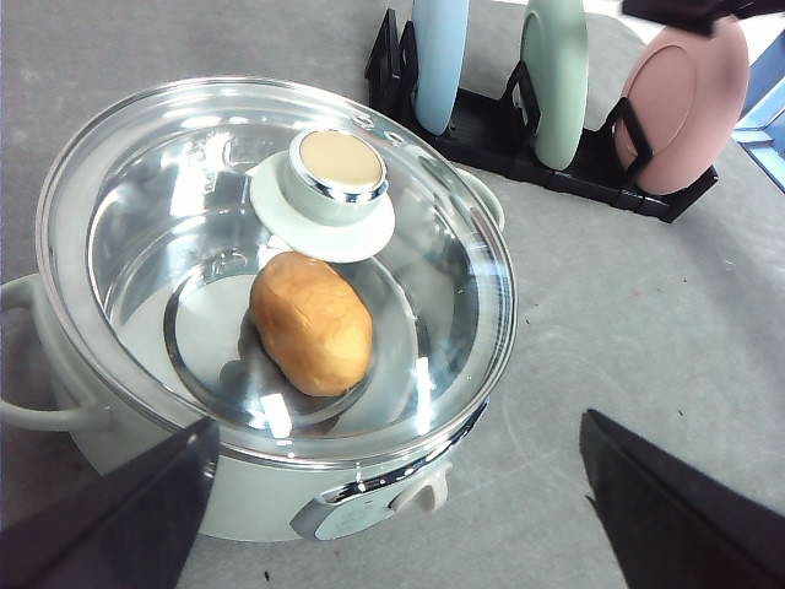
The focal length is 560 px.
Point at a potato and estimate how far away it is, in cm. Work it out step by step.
Location: (312, 319)
Opposite edges: (265, 266), (358, 380)
Size in the image = sqrt((358 - 265)^2 + (380 - 266)^2) = 147 px
Real size: about 8.6 cm
Distance = focal length * real size / size in the image = 560 * 8.6 / 147 = 32.8 cm
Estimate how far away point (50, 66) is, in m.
0.483
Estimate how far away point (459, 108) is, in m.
0.670
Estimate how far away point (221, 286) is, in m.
0.377
